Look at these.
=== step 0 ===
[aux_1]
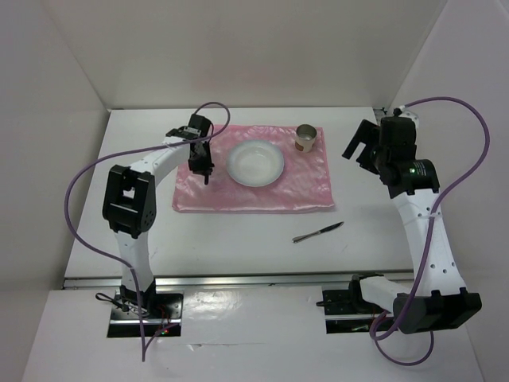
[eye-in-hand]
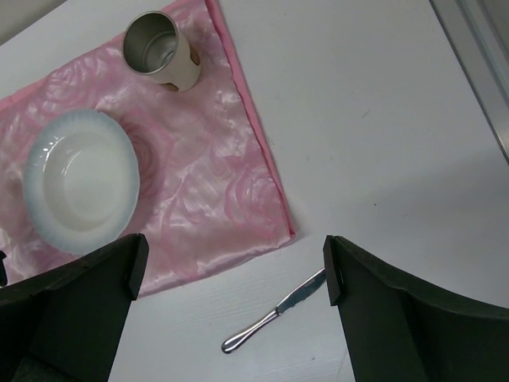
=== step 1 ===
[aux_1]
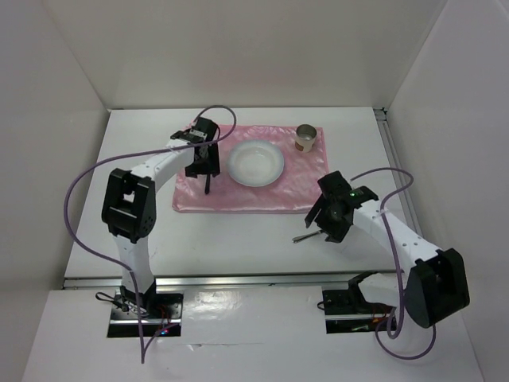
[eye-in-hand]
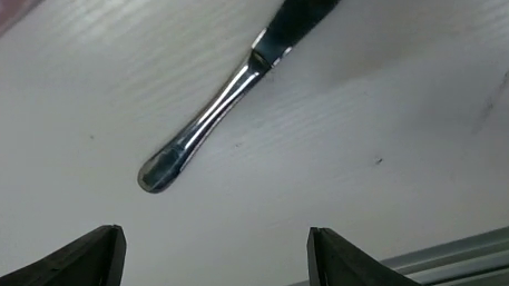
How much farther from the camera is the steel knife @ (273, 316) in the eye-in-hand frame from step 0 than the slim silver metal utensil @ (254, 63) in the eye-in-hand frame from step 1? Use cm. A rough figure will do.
24 centimeters
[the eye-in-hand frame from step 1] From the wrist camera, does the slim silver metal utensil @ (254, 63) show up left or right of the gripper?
right
